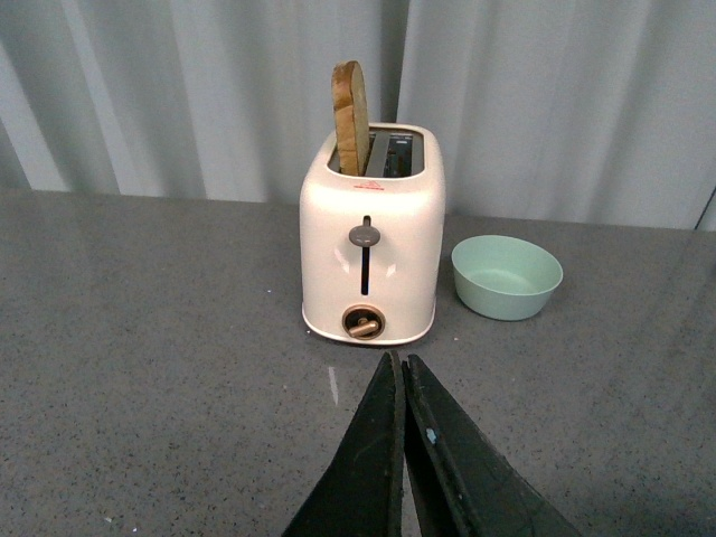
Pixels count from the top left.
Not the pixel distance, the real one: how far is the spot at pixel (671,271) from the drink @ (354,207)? I can't tell, because I don't see any drink.
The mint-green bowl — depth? Approximately 54.4 centimeters.
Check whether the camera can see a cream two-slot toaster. Yes.
